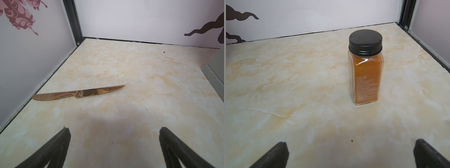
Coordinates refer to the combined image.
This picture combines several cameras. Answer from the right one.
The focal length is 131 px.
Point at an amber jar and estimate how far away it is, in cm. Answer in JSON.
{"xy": [365, 70], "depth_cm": 17.1}
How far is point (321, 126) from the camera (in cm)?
19.7
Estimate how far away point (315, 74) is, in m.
0.28
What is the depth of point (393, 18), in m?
0.49
